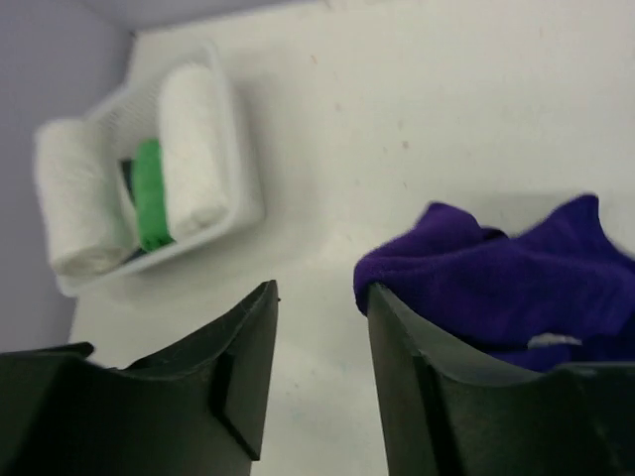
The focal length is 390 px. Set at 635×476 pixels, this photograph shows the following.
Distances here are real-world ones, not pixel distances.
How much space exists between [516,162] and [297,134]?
0.270 m

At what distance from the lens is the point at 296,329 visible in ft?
1.568

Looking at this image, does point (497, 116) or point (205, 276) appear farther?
point (205, 276)

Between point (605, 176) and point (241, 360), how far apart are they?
1.252 ft

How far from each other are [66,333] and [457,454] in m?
0.848

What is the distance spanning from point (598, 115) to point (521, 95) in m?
0.071

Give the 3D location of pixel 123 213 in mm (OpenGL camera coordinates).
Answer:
(-290, 44, -557)

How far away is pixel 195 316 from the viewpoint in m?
0.560

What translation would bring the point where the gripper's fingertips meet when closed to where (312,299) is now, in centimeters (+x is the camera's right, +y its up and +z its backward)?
(-1.5, -4.9, -32.4)

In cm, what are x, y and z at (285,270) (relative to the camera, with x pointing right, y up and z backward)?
(-5.1, -3.3, -49.7)

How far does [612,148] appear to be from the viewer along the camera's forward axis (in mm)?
347

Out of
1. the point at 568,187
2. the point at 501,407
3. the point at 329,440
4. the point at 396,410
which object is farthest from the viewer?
the point at 329,440

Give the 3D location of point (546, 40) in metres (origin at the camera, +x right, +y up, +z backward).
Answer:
(0.220, 0.204, -0.384)

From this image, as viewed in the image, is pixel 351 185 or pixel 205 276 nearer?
pixel 351 185

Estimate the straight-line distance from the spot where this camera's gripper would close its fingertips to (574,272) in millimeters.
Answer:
238

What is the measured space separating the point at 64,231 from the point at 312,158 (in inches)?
13.08

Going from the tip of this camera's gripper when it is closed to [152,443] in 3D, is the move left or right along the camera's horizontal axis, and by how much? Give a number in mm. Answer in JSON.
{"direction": "left", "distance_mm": 23}

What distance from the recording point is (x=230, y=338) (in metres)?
0.090

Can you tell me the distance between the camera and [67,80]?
67.8 cm

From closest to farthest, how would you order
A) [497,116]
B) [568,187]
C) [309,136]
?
[568,187], [497,116], [309,136]

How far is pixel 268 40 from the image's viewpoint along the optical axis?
0.561m

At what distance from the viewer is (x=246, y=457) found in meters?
0.103

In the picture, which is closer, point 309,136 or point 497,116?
point 497,116

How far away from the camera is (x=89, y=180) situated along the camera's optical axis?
0.529 meters

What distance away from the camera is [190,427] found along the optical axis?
0.061 m

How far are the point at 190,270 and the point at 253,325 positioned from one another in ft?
1.647

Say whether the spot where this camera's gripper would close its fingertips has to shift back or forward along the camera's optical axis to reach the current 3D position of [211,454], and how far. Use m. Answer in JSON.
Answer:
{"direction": "back", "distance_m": 0.076}
